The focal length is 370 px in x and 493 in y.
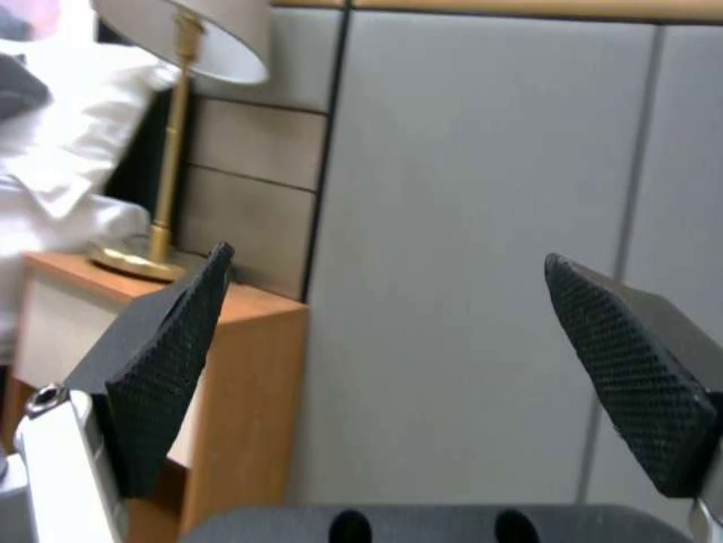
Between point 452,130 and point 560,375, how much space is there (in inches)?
14.58

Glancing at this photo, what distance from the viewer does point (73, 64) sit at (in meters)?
0.742

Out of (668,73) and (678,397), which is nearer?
(678,397)

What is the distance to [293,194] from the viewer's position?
778 millimetres

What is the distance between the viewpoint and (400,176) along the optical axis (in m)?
0.705

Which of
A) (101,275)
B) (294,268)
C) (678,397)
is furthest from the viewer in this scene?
(294,268)

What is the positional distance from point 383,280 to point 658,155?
0.474 meters

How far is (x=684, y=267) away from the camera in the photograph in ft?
1.855

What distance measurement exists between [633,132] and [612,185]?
0.228 feet

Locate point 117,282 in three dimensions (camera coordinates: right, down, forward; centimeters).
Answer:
(-36.6, 1.2, 54.9)

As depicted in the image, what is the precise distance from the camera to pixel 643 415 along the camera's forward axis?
3.23 inches

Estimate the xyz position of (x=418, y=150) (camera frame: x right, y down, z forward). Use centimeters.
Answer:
(10.5, -17.1, 69.4)

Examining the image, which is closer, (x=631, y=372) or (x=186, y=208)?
(x=631, y=372)

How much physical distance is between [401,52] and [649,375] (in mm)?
709

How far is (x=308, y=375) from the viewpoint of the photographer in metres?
0.767

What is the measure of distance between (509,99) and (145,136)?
0.790 m

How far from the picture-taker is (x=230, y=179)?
82.9cm

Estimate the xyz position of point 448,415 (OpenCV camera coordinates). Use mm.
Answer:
(158, 197, 676)

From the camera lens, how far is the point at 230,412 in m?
0.545

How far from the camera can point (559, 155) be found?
0.621 meters

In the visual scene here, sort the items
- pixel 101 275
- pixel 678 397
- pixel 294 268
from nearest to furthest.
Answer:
pixel 678 397 < pixel 101 275 < pixel 294 268

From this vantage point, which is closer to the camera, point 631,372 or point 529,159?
point 631,372

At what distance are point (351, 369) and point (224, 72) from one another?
53.6 centimetres
